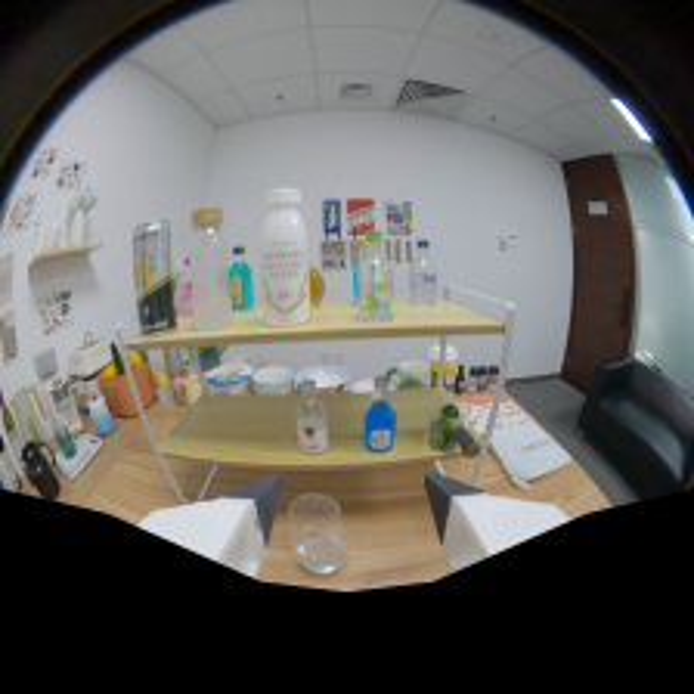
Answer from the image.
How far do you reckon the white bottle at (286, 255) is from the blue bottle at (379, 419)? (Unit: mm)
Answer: 214
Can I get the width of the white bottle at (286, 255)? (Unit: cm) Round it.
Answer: 4
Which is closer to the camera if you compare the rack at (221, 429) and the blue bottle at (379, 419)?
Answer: blue bottle
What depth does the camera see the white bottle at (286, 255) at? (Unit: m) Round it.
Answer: 0.25
